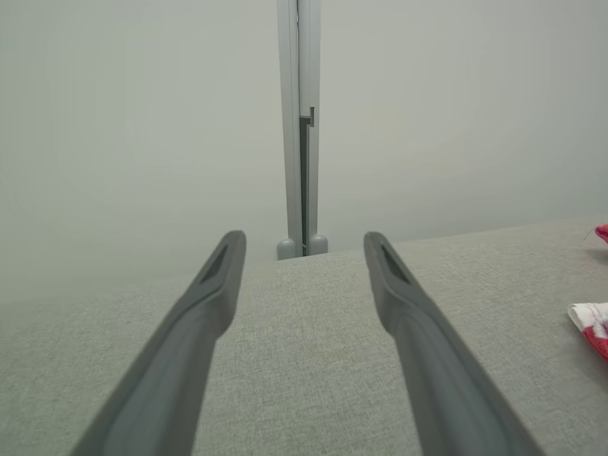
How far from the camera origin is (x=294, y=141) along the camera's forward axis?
0.578 m

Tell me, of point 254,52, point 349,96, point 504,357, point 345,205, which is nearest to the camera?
point 504,357

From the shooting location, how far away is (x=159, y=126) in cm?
51.8

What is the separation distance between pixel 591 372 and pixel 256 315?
25.6 centimetres

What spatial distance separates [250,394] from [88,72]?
0.519m

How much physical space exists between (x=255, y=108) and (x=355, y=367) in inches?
17.92

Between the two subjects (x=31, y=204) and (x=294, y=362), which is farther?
(x=31, y=204)

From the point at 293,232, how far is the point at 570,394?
1.703 feet

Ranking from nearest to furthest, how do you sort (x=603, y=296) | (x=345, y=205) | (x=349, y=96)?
1. (x=603, y=296)
2. (x=349, y=96)
3. (x=345, y=205)

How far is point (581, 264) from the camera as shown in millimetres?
323

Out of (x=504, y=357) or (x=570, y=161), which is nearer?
(x=504, y=357)

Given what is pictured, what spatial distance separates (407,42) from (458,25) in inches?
4.10

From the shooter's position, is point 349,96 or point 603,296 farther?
point 349,96

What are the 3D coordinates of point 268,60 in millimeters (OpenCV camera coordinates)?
(-58, -278, 505)

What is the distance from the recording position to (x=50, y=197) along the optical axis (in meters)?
0.532

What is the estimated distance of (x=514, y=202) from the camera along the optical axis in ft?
2.454

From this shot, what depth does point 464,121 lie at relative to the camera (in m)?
0.623

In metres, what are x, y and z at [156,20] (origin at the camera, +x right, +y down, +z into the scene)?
(-0.220, -0.309, 0.450)

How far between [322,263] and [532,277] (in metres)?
0.218

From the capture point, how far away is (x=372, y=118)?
58.3 cm

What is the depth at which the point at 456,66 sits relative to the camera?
568mm

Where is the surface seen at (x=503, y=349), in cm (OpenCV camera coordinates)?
(14.9, 9.1, 22.7)

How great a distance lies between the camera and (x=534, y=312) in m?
0.258
